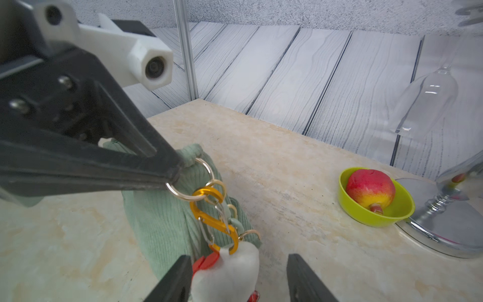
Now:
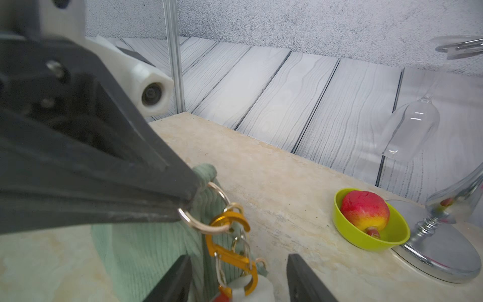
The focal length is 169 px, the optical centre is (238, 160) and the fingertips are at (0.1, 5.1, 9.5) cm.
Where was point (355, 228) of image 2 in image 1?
[358, 205]
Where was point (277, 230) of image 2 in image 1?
[283, 207]
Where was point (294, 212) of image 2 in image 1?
[300, 191]
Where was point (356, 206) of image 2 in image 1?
[360, 184]
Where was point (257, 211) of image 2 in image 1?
[264, 190]
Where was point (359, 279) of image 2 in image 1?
[359, 251]
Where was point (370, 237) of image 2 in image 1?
[372, 213]
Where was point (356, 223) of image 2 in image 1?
[360, 200]
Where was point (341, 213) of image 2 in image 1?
[344, 191]
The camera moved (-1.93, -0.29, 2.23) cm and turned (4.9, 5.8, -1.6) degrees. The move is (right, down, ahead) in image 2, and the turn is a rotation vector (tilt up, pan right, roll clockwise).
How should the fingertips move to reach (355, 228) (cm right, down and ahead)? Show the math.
Same point in image 1: (358, 205)
Lens distortion: small
Corrected for the turn = (358, 205) rotated by (-4.9, -5.8, 1.6) degrees = (335, 220)
Shift in x = 335 − 355 = -20 px
Pixels from centre = 335 − 238 = 97 px
Depth = (focal length × move right − pixels from centre × move ahead) ÷ shift = (169 × (-1.93) − 97 × 2.23) ÷ (-20) = (-326.17 − 216.31) ÷ (-20) = -542.48 ÷ (-20) = 27.1 cm
Right of the camera ≈ 18.7 cm
Down from the camera ≈ 10.1 cm
From the fingertips = (right, down, depth) − fingertips = (18.7, 10.1, 27.1) − (0.1, 5.1, 9.5) = (18.6, 5.0, 17.6) cm
Would the fingertips close on that exact spot? no
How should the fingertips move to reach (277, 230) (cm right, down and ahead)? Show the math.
Same point in image 1: (283, 207)
Lens distortion: small, but non-square pixels can throw off triangulation
Depth ≈ 29.4 cm
Right of the camera ≈ 6.7 cm
Down from the camera ≈ 11.3 cm
From the fingertips = (right, down, depth) − fingertips = (6.7, 11.3, 29.4) − (0.1, 5.1, 9.5) = (6.6, 6.2, 19.9) cm
Would the fingertips close on that exact spot? no
